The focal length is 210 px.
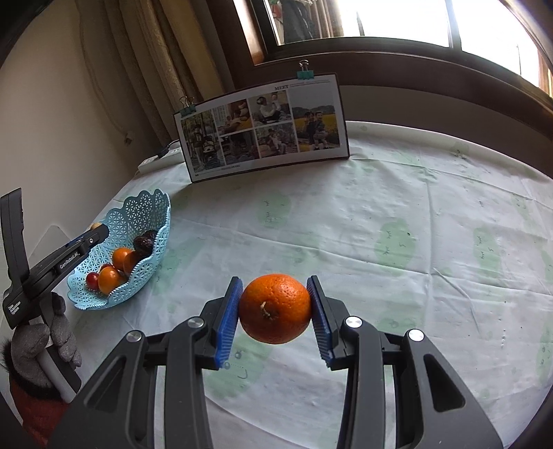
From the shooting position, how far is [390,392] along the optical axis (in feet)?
0.338

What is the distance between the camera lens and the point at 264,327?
9.5cm

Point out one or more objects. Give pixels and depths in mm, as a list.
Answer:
- round table (415,214): 209 mm
- basket (145,221): 309 mm

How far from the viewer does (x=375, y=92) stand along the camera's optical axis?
0.492 m

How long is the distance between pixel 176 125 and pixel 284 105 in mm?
200

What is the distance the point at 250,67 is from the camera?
61.1 centimetres

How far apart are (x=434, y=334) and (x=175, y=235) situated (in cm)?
33.2

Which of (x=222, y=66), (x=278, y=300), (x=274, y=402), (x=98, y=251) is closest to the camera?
(x=278, y=300)

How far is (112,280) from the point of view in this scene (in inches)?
8.39

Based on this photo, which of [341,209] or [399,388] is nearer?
[399,388]

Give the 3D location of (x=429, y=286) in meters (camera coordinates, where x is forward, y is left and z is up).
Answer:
(0.150, -0.141, -0.054)

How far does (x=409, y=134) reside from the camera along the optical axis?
306 mm

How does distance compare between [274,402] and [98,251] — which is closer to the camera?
[274,402]

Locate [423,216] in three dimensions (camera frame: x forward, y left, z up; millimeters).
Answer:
(204, -174, 14)

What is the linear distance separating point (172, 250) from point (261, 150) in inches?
8.31

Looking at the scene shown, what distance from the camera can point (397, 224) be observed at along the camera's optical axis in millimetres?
208

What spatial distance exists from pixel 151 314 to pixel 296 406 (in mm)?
182

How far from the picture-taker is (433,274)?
0.157m
